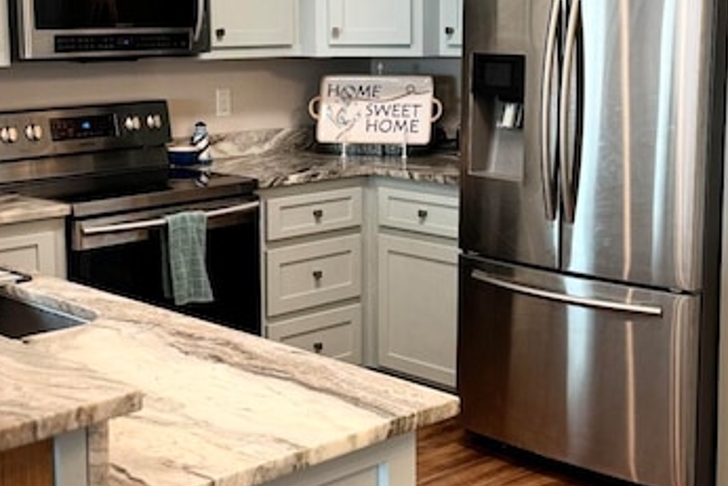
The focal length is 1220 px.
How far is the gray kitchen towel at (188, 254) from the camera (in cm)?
411.3
